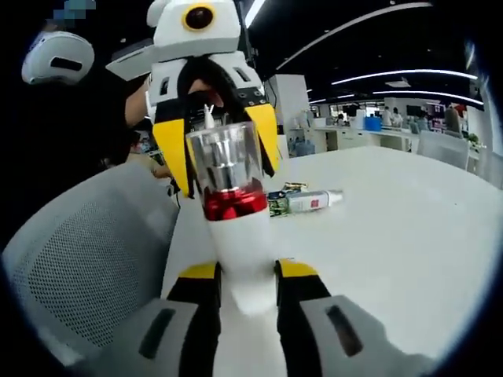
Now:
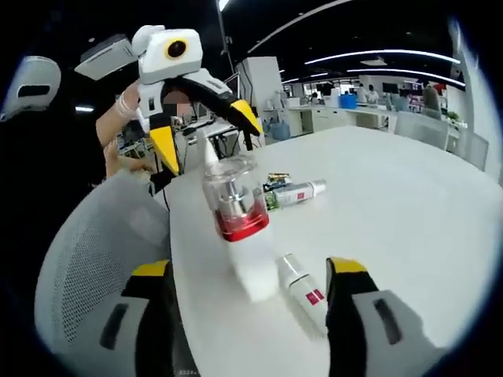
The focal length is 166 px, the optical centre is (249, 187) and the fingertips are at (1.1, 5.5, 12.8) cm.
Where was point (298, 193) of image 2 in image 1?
[312, 200]
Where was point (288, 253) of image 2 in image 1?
[291, 257]
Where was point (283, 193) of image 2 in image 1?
[296, 199]
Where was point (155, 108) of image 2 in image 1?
[167, 93]
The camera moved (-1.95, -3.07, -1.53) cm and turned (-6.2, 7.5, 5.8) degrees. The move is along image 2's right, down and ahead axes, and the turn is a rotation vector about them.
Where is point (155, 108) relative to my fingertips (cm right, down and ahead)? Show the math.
Same point in image 1: (167, 93)
Lens distortion: too large to triangulate
Depth ≈ 14.2 cm
Right of the camera ≈ -10.2 cm
Down from the camera ≈ -8.5 cm
Offset = (right, down, depth) - fingertips = (-10.2, -8.5, 14.2) - (1.1, 5.5, 12.8) = (-11.3, -14.0, 1.4) cm
Between the fingers? no
